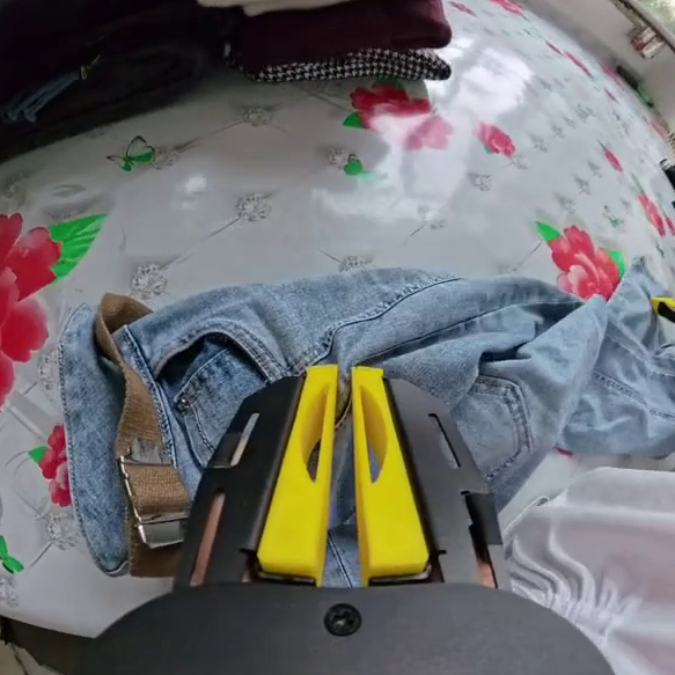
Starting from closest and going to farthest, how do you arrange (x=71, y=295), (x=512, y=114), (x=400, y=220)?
(x=71, y=295) < (x=400, y=220) < (x=512, y=114)

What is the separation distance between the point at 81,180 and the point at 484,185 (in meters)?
0.500

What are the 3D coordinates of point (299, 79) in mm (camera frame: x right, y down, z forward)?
(-54, -354, 366)

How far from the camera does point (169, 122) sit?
31.3 cm

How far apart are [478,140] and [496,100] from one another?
17.9 centimetres

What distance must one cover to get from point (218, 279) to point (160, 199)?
0.113 m

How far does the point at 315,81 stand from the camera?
0.380 meters

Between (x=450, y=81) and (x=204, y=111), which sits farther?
(x=450, y=81)

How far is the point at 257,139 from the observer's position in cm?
33.1

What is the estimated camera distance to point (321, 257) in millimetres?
312

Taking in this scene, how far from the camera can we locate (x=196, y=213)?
0.961 ft

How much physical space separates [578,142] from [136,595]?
40.62 inches

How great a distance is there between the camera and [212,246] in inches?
11.37

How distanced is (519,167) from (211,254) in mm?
474

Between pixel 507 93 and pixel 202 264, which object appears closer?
pixel 202 264

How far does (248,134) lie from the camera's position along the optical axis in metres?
0.331

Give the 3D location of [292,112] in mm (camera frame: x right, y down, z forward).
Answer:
(-58, -282, 354)

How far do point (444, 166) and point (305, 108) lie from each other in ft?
0.639

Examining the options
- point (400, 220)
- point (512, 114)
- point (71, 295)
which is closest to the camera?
point (71, 295)

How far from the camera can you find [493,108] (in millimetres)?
470

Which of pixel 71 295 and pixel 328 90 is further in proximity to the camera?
pixel 328 90

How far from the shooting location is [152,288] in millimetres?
266

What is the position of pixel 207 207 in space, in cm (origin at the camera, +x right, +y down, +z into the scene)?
(-12.9, -13.0, 29.7)
